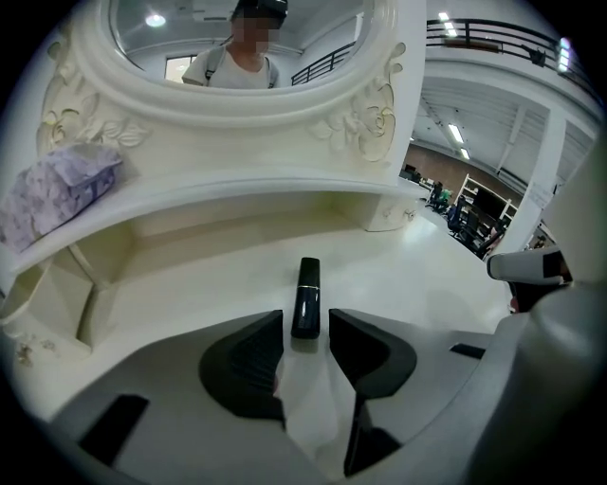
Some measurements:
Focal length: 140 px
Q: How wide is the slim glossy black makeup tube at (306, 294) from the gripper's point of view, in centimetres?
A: The span of the slim glossy black makeup tube at (306, 294) from edge to edge is 1.8cm.
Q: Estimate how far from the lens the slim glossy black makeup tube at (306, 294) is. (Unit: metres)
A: In this image, the depth of the slim glossy black makeup tube at (306, 294) is roughly 0.109m.
